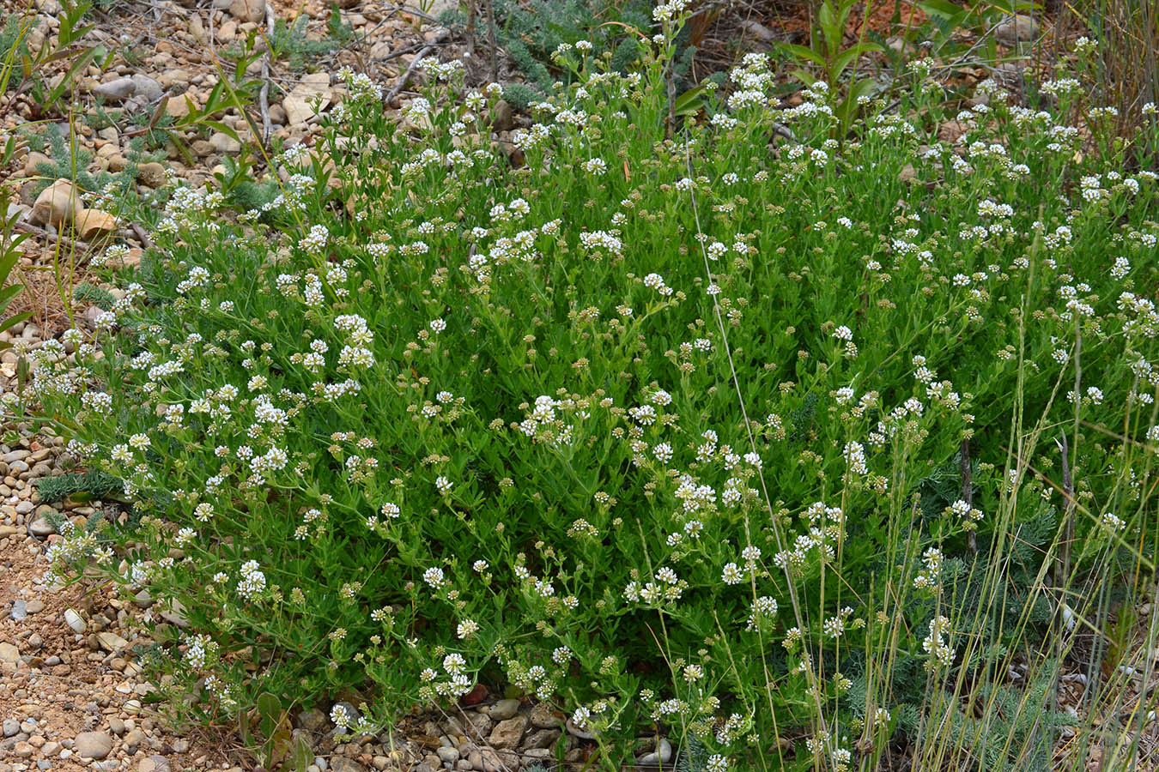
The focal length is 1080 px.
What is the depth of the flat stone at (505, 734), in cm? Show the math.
Endpoints: (491, 731), (525, 731)
Real size ≈ 11.3 cm
Apparent size = 525 - 491 = 34 px
Distance from the camera = focal length · real size / apparent size = 1080 · 11.3 / 34 = 358.9 cm
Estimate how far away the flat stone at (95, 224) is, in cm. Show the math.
Endpoints: (74, 224), (117, 224)
Real size ≈ 20.8 cm
Apparent size = 117 - 74 = 43 px
Distance from the camera = focal length · real size / apparent size = 1080 · 20.8 / 43 = 522.4 cm
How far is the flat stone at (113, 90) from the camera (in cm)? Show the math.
Endpoints: (92, 94), (133, 81)
Real size ≈ 23.1 cm
Apparent size = √((133 - 92)² + (94 - 81)²) = 43 px
Distance from the camera = focal length · real size / apparent size = 1080 · 23.1 / 43 = 580.2 cm
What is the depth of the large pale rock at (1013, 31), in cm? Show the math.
Endpoints: (993, 29), (1039, 29)
Real size ≈ 28.7 cm
Apparent size = 1039 - 993 = 46 px
Distance from the camera = focal length · real size / apparent size = 1080 · 28.7 / 46 = 673.8 cm
